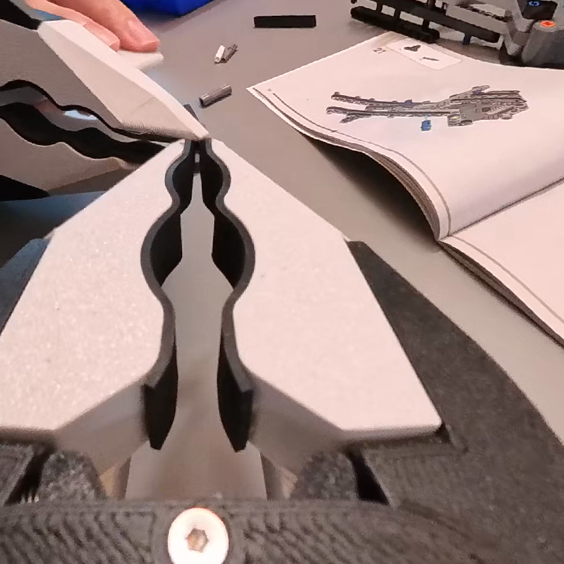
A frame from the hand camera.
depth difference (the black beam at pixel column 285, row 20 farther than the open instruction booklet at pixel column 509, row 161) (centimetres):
16.4
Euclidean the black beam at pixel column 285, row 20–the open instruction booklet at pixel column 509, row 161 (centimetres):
25.1
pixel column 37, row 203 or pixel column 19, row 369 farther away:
pixel column 37, row 203
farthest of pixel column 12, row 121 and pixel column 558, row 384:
pixel column 558, row 384
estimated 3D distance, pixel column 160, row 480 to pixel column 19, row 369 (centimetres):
12.3
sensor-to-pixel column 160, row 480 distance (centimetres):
18.1
